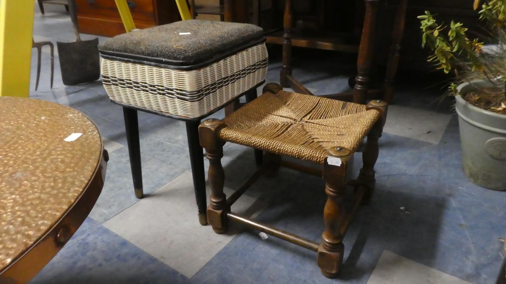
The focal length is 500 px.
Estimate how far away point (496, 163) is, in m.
1.654
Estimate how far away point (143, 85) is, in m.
1.409
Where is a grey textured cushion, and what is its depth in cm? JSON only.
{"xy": [184, 44], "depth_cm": 134.7}
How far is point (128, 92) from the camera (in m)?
1.457
